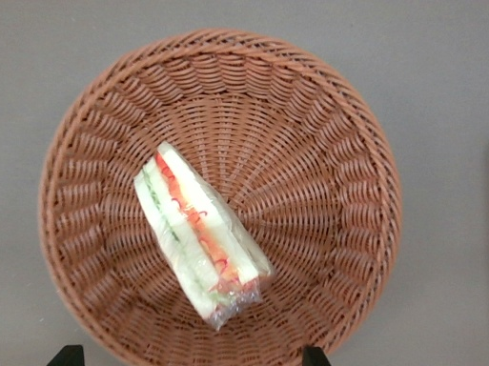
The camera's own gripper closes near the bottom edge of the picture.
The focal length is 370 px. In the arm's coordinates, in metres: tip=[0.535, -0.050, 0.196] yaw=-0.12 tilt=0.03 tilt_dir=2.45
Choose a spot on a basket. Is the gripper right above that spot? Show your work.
Basket: pixel (275, 129)
Where the gripper would land: (209, 287)
Offset right in the picture ≈ 0.056 m
Offset up in the picture ≈ 0.120 m
Picture right, in the arm's axes = (cos(yaw), sin(yaw)) = (cos(-0.12), sin(-0.12)) = (0.993, -0.120)
Picture up, in the arm's axes = (-sin(yaw), cos(yaw)) = (0.120, 0.993)
Move = offset right · picture right + offset up · picture up = 0.056 · (0.993, -0.120) + 0.120 · (0.120, 0.993) = (0.070, 0.112) m
New position = tip + move = (0.535, -0.050) + (0.070, 0.112) = (0.605, 0.062) m
Length of the move = √(0.070² + 0.112²) = 0.132 m
Lined up (within 0.02 m)? 0.132 ≥ 0.02, so no
